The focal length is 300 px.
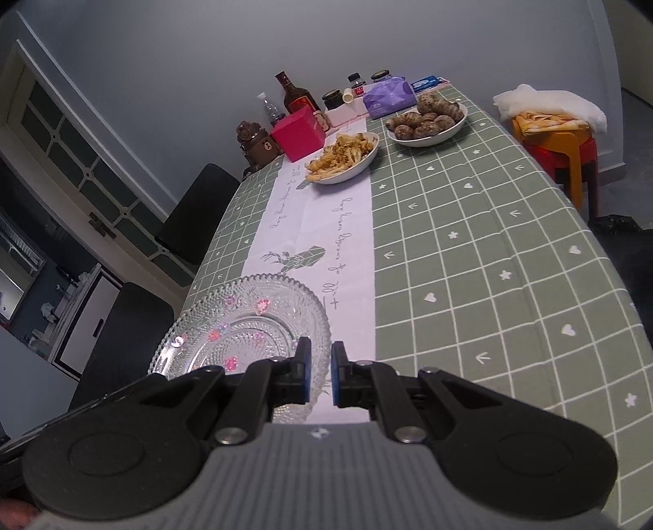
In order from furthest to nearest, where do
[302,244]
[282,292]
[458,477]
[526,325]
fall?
[302,244] > [526,325] > [282,292] > [458,477]

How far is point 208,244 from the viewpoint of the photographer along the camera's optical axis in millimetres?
880

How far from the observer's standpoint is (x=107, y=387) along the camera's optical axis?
545mm

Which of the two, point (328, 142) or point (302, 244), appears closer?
point (302, 244)

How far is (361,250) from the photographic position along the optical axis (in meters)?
0.479

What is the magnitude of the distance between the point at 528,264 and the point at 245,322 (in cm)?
31.7

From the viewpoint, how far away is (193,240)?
84.0 centimetres

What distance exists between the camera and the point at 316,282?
1.604ft

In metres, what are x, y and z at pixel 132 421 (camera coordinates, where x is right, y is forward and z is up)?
(-0.043, 0.053, -0.033)

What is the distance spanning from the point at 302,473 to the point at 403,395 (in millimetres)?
38

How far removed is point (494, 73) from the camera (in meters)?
0.781

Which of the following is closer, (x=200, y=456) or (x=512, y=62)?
(x=200, y=456)

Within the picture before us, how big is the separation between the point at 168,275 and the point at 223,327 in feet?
6.810

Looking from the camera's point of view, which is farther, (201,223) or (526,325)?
(201,223)

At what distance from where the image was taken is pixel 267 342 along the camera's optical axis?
0.591 ft

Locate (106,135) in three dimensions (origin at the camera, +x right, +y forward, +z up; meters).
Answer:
(-0.989, 1.035, 0.639)

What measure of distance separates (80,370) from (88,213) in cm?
101.6

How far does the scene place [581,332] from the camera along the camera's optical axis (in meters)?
0.221

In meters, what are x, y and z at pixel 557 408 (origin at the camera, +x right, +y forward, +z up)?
(0.216, 0.198, -0.123)

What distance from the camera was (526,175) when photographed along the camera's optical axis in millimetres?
380

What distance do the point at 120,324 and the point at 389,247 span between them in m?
0.653

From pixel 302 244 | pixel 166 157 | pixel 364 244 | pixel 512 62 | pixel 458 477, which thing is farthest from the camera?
pixel 166 157

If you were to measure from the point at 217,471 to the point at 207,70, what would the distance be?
47.06 inches
